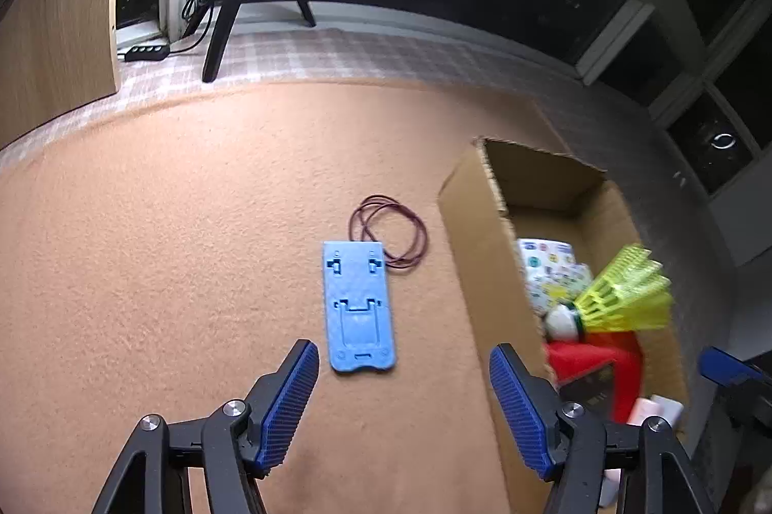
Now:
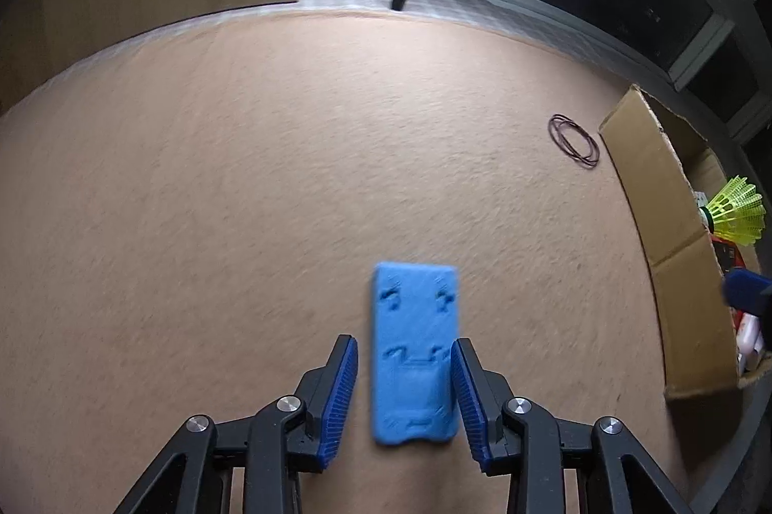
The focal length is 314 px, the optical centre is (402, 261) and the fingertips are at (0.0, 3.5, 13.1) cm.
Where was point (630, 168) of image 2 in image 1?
[466, 259]
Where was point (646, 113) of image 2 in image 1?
[486, 184]
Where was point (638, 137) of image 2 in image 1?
[476, 219]
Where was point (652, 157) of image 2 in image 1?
[490, 250]
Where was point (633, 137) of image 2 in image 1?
[470, 218]
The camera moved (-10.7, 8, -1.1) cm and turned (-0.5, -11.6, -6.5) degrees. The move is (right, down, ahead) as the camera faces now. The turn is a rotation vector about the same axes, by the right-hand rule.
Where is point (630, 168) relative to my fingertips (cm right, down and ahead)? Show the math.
In image 1: (466, 259)
Lens distortion: too large to triangulate
Depth ~ 20.2 cm
Right of the camera ~ 18.9 cm
Down from the camera ~ -7.7 cm
Offset = (right, down, depth) - fingertips = (18.9, -7.7, 20.2) - (0.0, 3.5, 13.1) = (18.9, -11.2, 7.1) cm
Would closing now pinch that exact spot? no
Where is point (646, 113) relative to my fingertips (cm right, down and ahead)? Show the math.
In image 1: (486, 184)
Lens distortion: too large to triangulate
Depth ~ 18.4 cm
Right of the camera ~ 20.8 cm
Down from the camera ~ -12.6 cm
Offset = (right, down, depth) - fingertips = (20.8, -12.6, 18.4) - (0.0, 3.5, 13.1) = (20.8, -16.1, 5.3) cm
Would closing now pinch that exact spot? no
